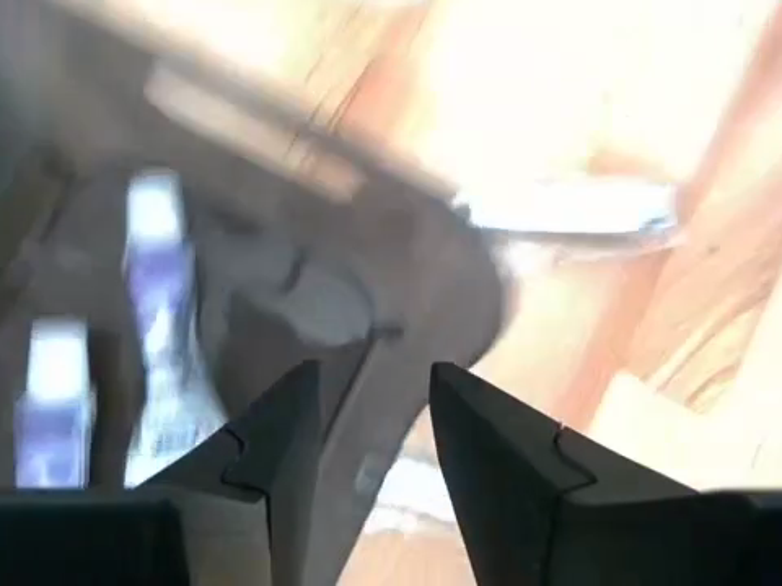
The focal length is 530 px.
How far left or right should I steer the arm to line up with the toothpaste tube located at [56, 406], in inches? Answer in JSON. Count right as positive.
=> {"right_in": -3.7}
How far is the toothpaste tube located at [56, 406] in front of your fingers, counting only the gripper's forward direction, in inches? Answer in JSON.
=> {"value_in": 1.7}
